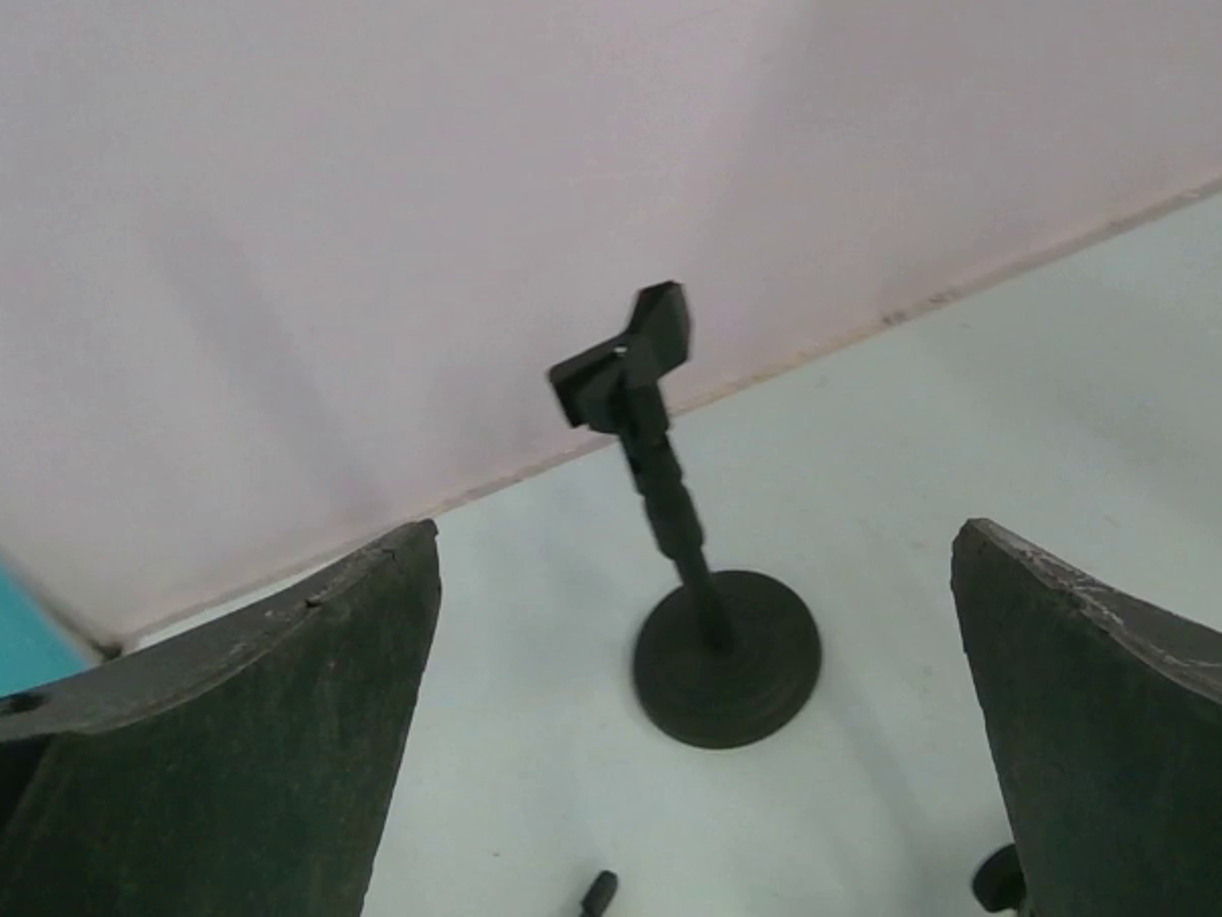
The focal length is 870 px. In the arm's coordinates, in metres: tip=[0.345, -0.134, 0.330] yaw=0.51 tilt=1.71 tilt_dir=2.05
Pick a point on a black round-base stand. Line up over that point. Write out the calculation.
Black round-base stand: pixel (719, 699)
Spot straight below the gripper: below the image
Error right in the image: about -0.064 m
Error up in the image: about 0.157 m
Image right, in the arm's axes = (cos(yaw), sin(yaw)) = (cos(0.51), sin(0.51)) = (0.873, 0.488)
Image up, in the arm's axes = (-sin(yaw), cos(yaw)) = (-0.488, 0.873)
Move = error right * image right + error up * image up = -0.064 * (0.873, 0.488) + 0.157 * (-0.488, 0.873) = (-0.132, 0.106) m
Target = tip + move = (0.345, -0.134) + (-0.132, 0.106) = (0.213, -0.028) m
Distance to move = sqrt((-0.132)^2 + 0.106^2) = 0.169 m
Already lined up (within 0.02 m)? 0.169 >= 0.02, so no
